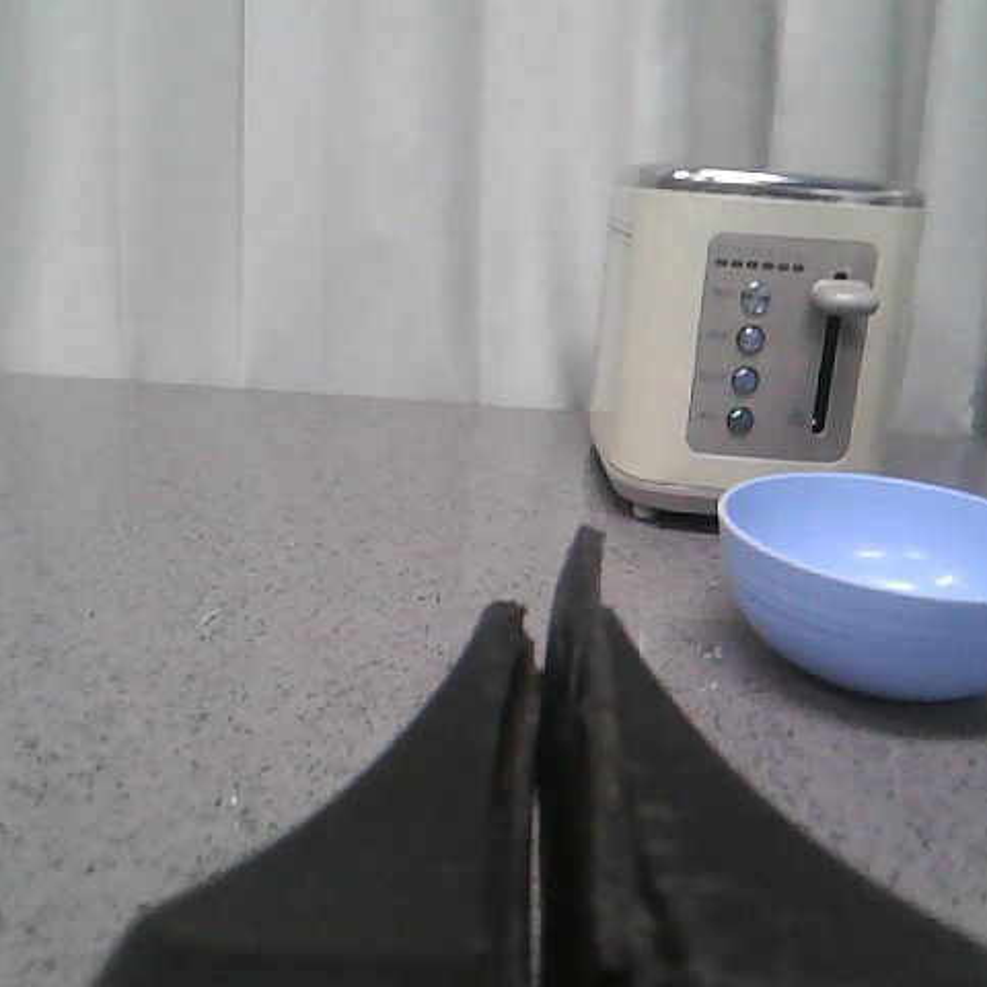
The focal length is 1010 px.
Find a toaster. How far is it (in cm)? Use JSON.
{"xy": [755, 286], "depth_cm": 49.0}
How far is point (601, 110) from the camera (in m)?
0.737
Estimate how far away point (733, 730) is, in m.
0.346
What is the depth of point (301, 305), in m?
0.755
